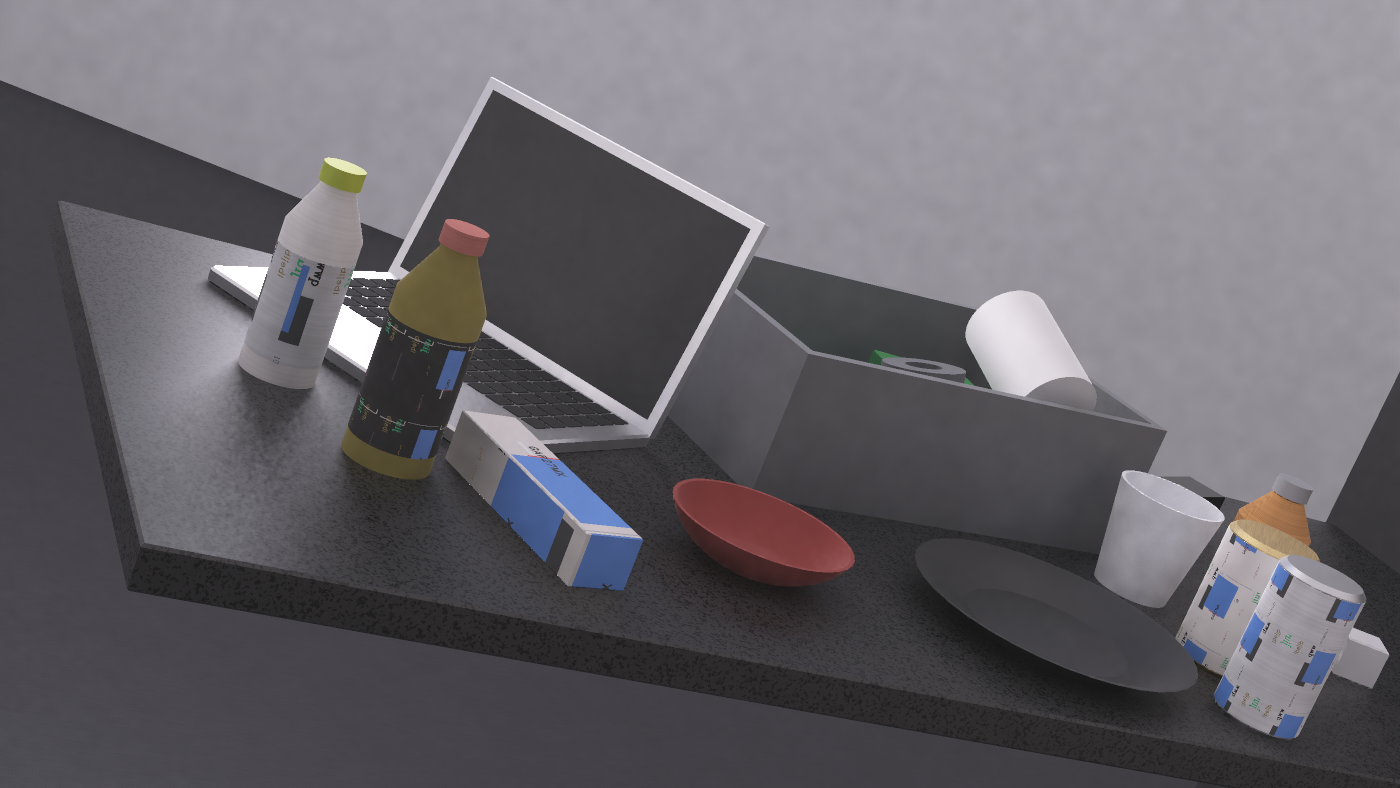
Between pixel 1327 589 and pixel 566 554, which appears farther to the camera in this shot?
pixel 1327 589

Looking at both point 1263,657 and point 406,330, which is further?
point 1263,657

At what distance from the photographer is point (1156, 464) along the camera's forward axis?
469.5cm

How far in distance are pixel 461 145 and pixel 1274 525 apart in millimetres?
730

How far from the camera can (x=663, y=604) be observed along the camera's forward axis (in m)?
1.370

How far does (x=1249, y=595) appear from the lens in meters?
1.624

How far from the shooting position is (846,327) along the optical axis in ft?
6.346

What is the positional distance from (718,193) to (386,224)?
732 mm

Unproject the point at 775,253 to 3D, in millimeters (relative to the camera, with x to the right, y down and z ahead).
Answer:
(163, -303, 4655)

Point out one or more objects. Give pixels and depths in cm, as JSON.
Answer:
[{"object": "laptop", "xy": [562, 276], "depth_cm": 171.2}, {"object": "box", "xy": [544, 501], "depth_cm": 136.9}]

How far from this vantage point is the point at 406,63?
4.625 metres

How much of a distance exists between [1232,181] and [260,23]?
2091mm

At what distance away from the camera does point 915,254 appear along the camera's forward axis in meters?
4.627

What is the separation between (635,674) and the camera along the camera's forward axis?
1316 mm

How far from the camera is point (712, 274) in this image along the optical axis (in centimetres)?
164.5

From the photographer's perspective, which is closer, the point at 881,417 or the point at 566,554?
the point at 566,554

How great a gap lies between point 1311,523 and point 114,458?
136.7cm

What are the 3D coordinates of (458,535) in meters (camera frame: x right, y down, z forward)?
(-0.151, 0.089, 1.351)
